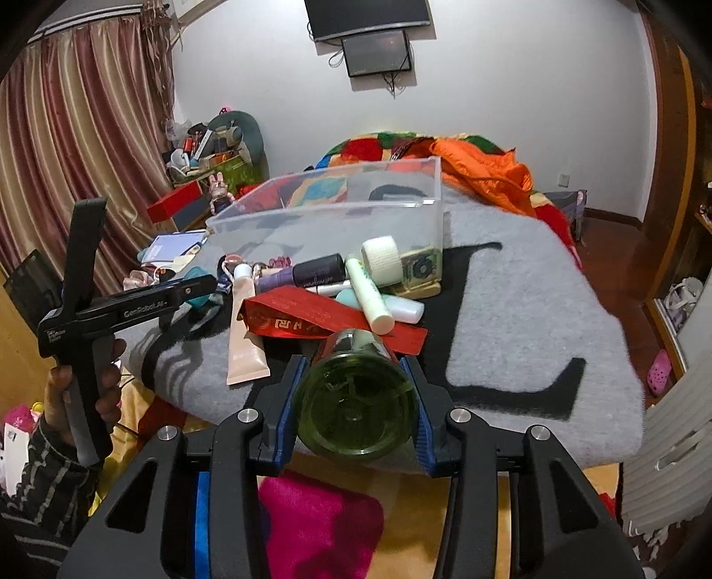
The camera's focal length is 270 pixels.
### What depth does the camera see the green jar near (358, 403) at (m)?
The camera is 0.093 m from the green jar near (358, 403).

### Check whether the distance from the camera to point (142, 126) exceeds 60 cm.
Yes

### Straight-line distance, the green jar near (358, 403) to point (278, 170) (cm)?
They're about 217.4 cm apart.

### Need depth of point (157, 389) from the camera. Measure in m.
Approximately 0.198 m.

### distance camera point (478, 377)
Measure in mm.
Looks like 157 mm.

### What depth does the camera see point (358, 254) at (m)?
Its depth is about 0.258 m.

